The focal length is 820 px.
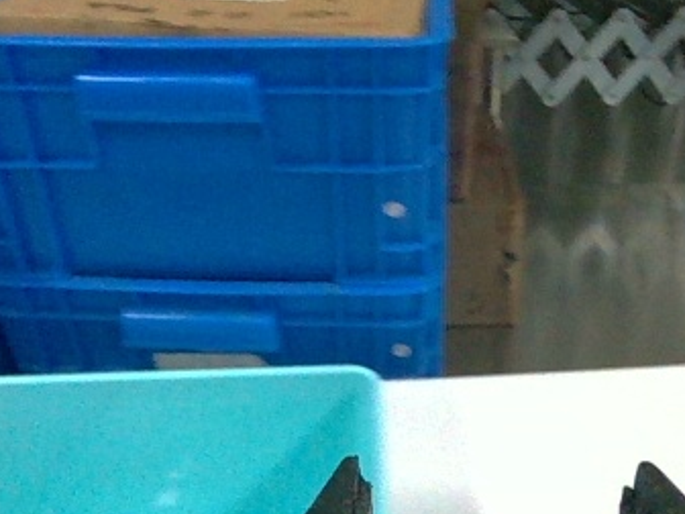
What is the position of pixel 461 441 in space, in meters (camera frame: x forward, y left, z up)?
(0.476, -0.071, -0.110)

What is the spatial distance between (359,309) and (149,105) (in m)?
0.181

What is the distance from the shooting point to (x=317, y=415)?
14.70 inches

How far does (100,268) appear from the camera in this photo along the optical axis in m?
0.559

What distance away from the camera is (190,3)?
1.994 feet

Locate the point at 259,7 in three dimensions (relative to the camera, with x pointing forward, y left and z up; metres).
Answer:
(0.599, 0.058, 0.177)

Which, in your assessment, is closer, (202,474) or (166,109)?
(202,474)

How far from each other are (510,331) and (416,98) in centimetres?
56.8

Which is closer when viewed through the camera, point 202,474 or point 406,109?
point 202,474

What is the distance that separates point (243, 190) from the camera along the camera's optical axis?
521 millimetres

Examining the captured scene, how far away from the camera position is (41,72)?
0.499 m

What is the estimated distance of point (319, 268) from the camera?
1.779ft

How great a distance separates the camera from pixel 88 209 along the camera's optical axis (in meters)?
0.538

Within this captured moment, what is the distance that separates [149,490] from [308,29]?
11.35 inches

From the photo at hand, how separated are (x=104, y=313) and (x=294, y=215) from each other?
152 mm

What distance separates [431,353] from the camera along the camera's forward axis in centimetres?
59.4

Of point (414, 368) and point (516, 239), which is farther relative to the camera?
point (516, 239)

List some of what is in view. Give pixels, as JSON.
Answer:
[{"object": "blue box", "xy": [62, 406]}]
